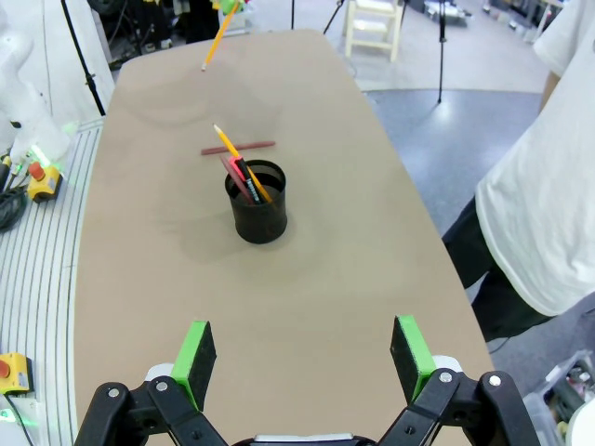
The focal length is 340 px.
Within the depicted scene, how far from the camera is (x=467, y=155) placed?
1.973m

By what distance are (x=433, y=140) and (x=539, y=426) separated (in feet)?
5.784

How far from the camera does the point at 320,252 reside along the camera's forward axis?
19.90 inches

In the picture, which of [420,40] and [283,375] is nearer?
[283,375]

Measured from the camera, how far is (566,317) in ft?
4.492

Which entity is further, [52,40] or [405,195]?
[52,40]

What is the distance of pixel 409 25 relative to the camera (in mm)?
3009

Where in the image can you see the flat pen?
(238, 148)

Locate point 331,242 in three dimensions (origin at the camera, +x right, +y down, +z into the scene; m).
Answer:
(0.050, 0.014, 0.515)

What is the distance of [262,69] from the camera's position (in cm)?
76.7

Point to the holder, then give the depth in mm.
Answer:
(258, 213), 447 mm

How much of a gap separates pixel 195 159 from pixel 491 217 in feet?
1.971

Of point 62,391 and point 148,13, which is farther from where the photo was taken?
point 148,13

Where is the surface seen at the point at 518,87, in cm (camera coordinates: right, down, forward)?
(208.8, -138.0, 252.7)

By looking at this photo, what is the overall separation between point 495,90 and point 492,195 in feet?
8.353

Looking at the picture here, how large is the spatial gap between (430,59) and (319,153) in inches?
107.58

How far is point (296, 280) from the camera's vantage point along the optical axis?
1.576 feet

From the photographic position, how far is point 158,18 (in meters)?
2.421

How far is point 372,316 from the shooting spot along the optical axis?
1.485ft
